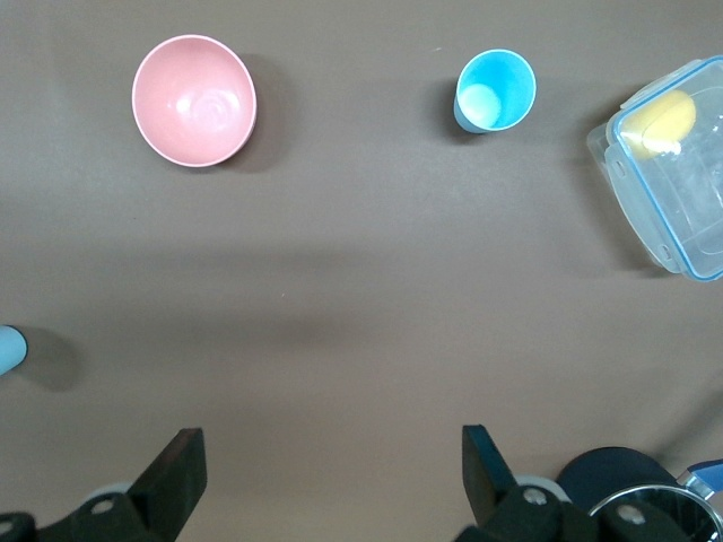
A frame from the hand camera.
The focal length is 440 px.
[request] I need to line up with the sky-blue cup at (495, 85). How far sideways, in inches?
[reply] About 6.3 inches to the right, I think.
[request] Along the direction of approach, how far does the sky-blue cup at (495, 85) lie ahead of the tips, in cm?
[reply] 35.1 centimetres in the pointing direction.
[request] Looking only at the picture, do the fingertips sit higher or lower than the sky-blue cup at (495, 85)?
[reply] The fingertips are lower in the picture.
